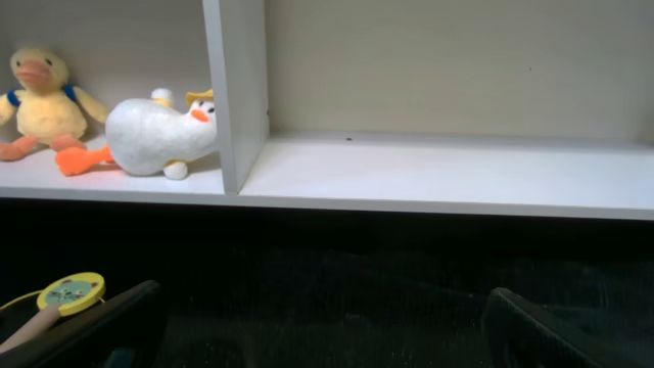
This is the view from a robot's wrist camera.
i need the depth for the divider wall at 237,93
A) 0.30m
B) 0.16m
A

What's the depth to pixel 599,42?
A) 0.23m
B) 1.32m
C) 0.41m
D) 0.74m
C

Give me the depth of pixel 159,92.
A) 0.70m
B) 0.35m
C) 0.17m
B

Work out how far pixel 514,325 is from the camera's viewpoint.
A) 0.06m
B) 0.08m
B

Of pixel 79,193 and pixel 474,158, which lies nearer to the camera?
A) pixel 79,193
B) pixel 474,158
A

I need to know which of pixel 544,279 and pixel 316,129 is farther from the camera.
A) pixel 544,279
B) pixel 316,129
B

Estimate the real-world distance between pixel 79,193 and the divider wall at 237,93.
A) 0.36m
B) 0.18m
B

Distance from pixel 159,92 to pixel 514,325?
A) 0.37m
B) 0.62m
A

